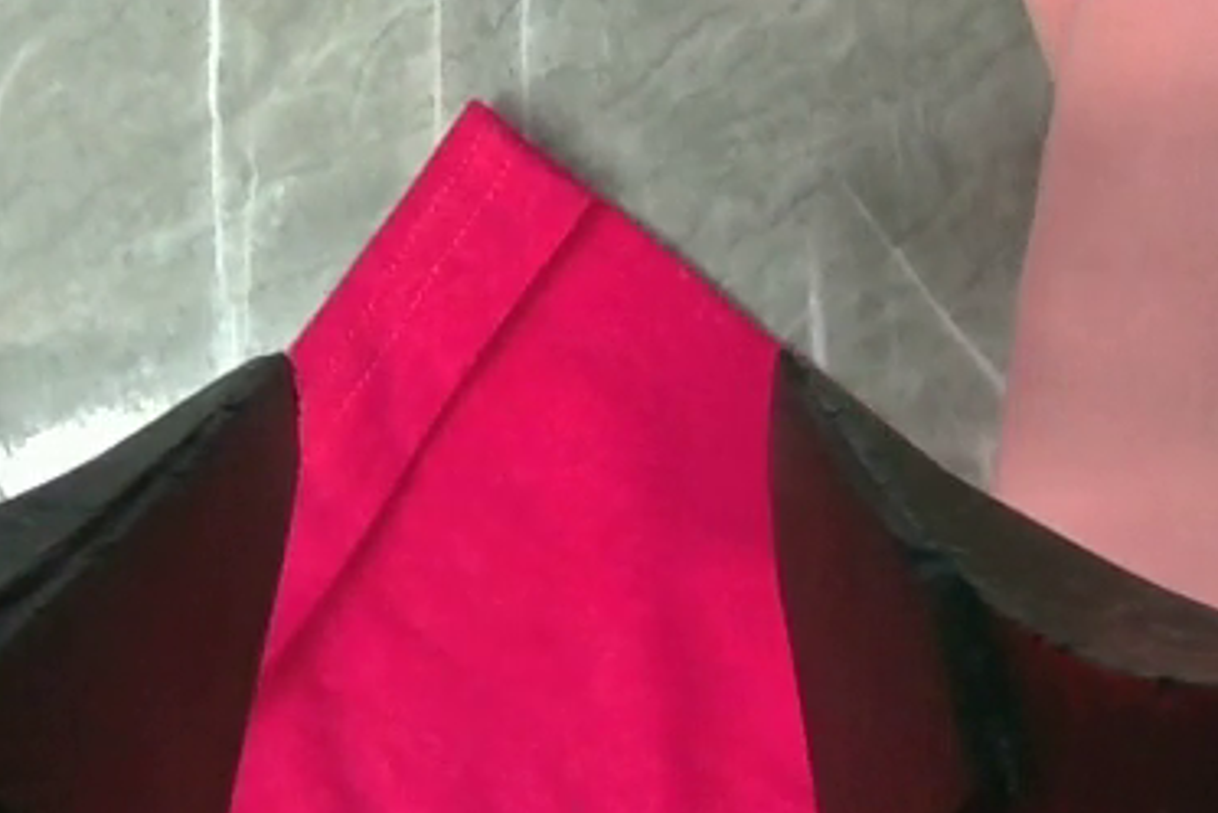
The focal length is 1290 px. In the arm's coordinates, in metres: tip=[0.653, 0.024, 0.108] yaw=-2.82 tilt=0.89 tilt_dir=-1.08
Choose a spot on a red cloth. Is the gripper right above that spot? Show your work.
Red cloth: at (527, 801)
Where the gripper would land: (641, 332)
Gap right in the image ≈ -0.022 m
Gap up in the image ≈ -0.088 m
Image right, in the arm's axes = (cos(yaw), sin(yaw)) = (cos(-2.82), sin(-2.82)) = (-0.949, -0.316)
Image up, in the arm's axes = (-sin(yaw), cos(yaw)) = (0.316, -0.949)
Move = gap right × image right + gap up × image up = -0.022 × (-0.949, -0.316) + (-0.088) × (0.316, -0.949) = (-0.007, 0.090) m
New position = tip + move = (0.653, 0.024) + (-0.007, 0.090) = (0.646, 0.114) m
Distance to move = √((-0.007)² + 0.090²) = 0.090 m
Lined up (within 0.02 m)? 0.090 ≥ 0.02, so no
